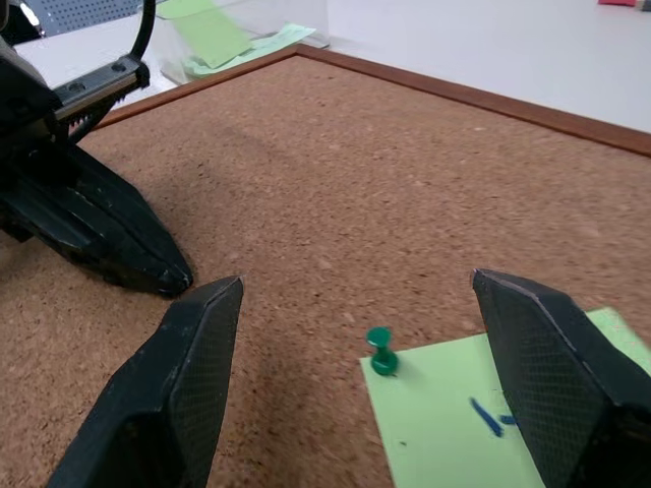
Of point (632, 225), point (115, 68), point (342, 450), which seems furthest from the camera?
point (115, 68)

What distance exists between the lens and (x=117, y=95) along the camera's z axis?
16.3 centimetres

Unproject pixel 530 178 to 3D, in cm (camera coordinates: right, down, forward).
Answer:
(8.8, -2.8, 16.7)

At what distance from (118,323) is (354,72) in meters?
0.230

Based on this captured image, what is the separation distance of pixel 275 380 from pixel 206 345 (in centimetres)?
4.1

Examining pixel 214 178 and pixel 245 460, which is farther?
pixel 214 178

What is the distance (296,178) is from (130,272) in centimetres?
8.5

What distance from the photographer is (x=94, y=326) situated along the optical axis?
0.132 m

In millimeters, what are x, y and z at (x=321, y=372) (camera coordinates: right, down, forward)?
(0, 36, 111)

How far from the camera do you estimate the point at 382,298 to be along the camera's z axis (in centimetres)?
12.9

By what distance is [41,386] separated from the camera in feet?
0.384

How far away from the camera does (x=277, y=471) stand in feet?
0.307

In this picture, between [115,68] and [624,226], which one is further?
[115,68]

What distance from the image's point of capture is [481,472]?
0.089 m

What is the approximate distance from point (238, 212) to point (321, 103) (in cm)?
11.3

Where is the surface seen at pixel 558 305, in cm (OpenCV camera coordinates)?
(4.6, 1.2, 7.7)

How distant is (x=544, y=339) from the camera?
2.91 inches

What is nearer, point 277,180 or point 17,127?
point 17,127

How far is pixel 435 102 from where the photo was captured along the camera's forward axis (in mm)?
232

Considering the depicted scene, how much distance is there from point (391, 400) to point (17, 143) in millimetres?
145

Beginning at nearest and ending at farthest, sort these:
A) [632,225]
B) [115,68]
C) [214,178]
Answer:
[632,225]
[115,68]
[214,178]

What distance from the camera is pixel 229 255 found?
0.151 m

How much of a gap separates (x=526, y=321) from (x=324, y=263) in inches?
2.91
